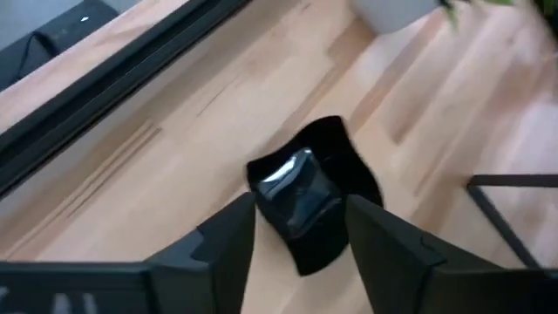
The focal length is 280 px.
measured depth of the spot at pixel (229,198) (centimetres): 20.8
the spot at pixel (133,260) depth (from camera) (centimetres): 18.1
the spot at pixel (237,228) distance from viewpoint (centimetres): 7.5
